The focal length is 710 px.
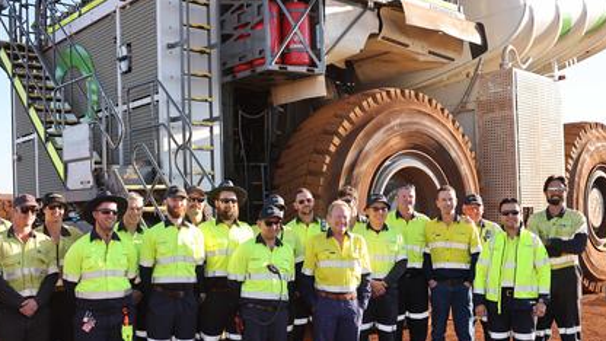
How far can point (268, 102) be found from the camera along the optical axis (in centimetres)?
796

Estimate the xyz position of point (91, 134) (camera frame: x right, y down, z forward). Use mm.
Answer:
(-2056, -346, 6789)

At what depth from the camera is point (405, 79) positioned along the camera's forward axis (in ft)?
31.6

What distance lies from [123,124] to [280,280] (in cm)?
305

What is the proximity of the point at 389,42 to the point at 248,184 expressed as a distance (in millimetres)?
2367

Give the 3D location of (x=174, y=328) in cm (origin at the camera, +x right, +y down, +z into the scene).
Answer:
(-92, 113, 505)

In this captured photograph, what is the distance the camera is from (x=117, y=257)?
15.5ft

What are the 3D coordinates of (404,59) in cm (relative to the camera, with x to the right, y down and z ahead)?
(127, -141, 901)

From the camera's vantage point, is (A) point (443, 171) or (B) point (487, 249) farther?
(A) point (443, 171)

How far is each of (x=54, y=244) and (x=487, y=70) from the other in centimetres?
675

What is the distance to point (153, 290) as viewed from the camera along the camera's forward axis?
16.3 feet

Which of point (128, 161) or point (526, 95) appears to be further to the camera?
point (526, 95)

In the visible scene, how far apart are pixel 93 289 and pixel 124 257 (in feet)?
0.95

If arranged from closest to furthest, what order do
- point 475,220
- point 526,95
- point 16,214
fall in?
point 16,214, point 475,220, point 526,95

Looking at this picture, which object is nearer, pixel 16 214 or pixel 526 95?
pixel 16 214

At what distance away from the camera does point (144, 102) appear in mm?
7258

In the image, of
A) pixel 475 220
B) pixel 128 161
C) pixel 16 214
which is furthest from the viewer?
pixel 128 161

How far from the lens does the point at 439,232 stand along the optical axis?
236 inches

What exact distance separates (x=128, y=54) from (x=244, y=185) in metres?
1.90

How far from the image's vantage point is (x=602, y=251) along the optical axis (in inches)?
429

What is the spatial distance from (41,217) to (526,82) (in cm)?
625

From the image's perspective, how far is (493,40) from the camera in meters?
9.71

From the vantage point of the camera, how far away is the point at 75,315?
4741 millimetres
